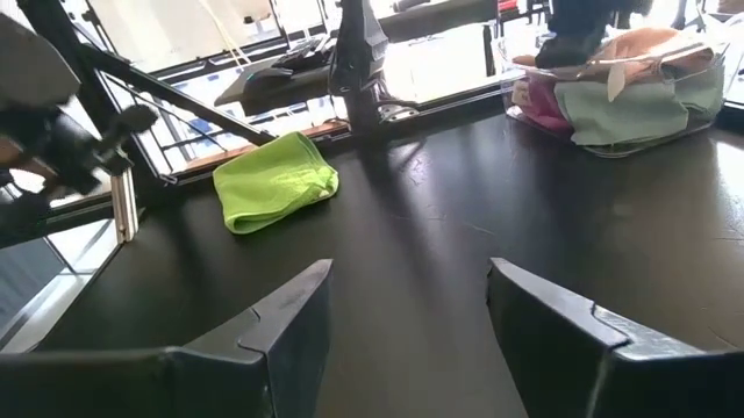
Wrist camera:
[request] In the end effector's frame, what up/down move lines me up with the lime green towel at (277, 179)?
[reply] 0.080 m down.
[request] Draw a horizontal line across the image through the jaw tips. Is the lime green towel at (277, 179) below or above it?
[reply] Above.
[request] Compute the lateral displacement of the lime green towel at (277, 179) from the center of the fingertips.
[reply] 0.146 m to the left.
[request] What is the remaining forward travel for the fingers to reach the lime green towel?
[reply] Roughly 0.388 m.
